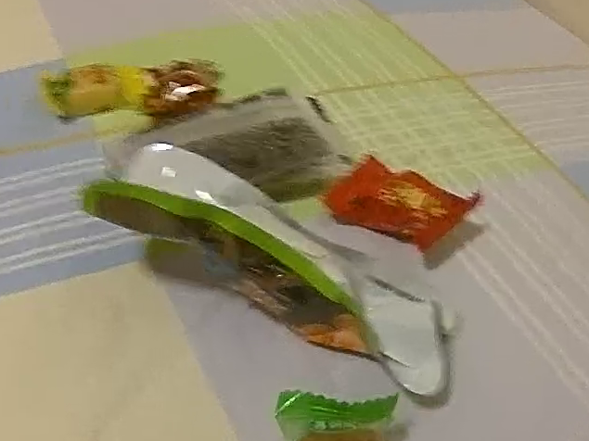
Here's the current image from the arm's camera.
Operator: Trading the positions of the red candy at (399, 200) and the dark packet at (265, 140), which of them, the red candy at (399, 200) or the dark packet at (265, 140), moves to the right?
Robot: the dark packet
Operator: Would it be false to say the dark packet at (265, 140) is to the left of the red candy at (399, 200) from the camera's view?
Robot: no
